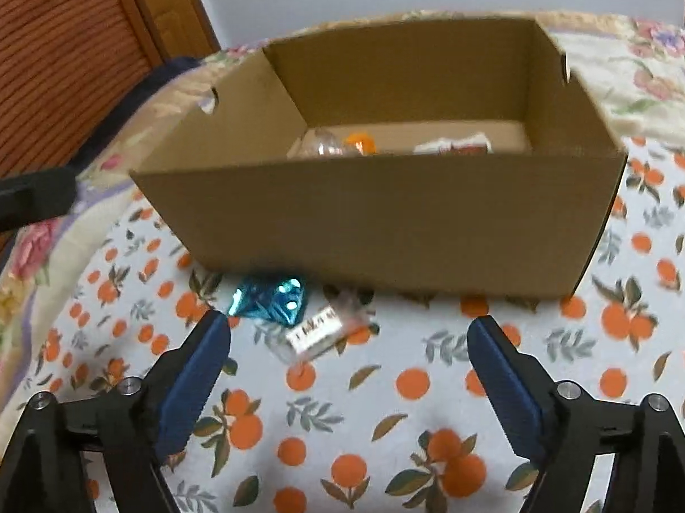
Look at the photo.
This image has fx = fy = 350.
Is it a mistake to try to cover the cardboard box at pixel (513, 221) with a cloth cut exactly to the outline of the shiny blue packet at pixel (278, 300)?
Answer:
yes
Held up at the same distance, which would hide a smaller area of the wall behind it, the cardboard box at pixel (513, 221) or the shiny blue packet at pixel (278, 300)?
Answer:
the shiny blue packet
